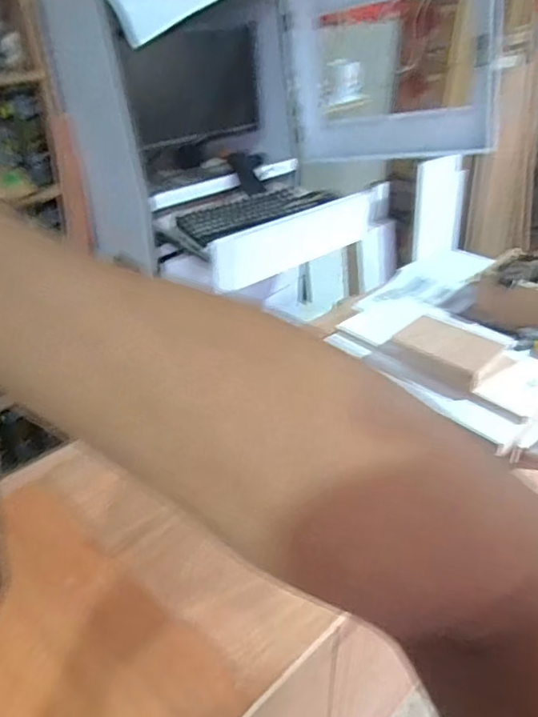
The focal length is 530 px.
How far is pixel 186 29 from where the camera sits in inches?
49.21

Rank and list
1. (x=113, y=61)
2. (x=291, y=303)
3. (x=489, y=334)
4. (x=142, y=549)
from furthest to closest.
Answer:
1. (x=291, y=303)
2. (x=489, y=334)
3. (x=113, y=61)
4. (x=142, y=549)

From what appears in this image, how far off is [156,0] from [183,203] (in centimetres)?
43.8

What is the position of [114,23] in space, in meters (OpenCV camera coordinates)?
(-0.330, -0.713, 1.125)

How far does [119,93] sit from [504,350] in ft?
3.450

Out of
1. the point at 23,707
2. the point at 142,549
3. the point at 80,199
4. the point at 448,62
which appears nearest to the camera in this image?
the point at 23,707

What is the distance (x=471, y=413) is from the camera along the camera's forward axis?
108.7 centimetres

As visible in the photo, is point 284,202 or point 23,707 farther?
point 284,202

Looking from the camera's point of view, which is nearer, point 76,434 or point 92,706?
point 76,434

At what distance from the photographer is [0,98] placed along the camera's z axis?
4.297 ft

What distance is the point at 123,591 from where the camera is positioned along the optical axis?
788mm

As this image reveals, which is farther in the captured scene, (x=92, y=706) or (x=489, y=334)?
(x=489, y=334)

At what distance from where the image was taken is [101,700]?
650 mm

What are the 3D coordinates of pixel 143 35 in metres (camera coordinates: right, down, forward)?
(-0.274, -0.707, 1.157)

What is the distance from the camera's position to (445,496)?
16.8 cm

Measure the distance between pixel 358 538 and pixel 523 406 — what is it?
3.392ft

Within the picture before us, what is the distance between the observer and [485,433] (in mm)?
1042

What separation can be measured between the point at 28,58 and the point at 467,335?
126.9cm

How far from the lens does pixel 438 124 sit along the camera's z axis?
1385 millimetres

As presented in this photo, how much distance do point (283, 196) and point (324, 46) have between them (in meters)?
1.329

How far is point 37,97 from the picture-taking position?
1.352m

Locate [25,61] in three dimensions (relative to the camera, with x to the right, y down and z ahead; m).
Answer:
(-0.604, -0.737, 1.310)

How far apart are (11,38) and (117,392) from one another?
4.872 feet
